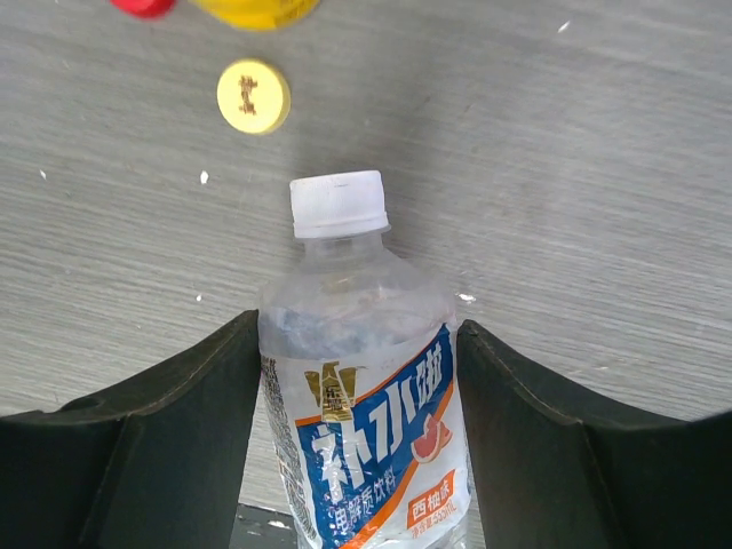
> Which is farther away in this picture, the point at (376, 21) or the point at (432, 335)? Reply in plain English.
Looking at the point at (376, 21) and the point at (432, 335), the one further back is the point at (376, 21).
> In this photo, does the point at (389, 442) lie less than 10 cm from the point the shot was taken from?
no
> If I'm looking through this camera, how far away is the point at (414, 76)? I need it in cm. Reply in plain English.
Looking through the camera, the point at (414, 76) is about 19.5 cm away.
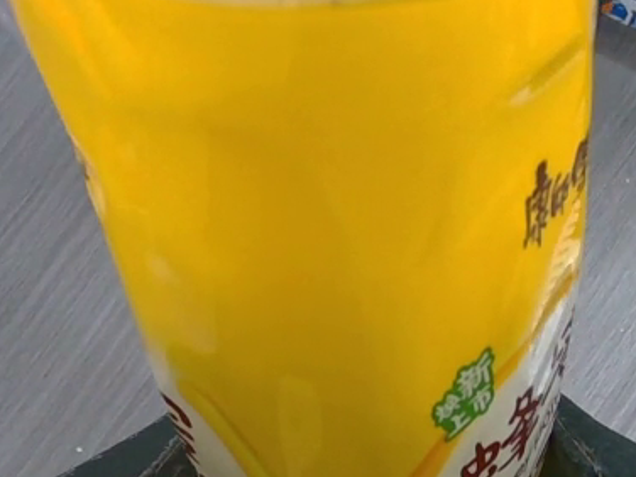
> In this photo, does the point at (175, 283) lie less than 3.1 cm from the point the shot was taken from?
no
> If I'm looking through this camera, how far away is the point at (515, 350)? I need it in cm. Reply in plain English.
Looking through the camera, the point at (515, 350) is about 7.0 cm away.
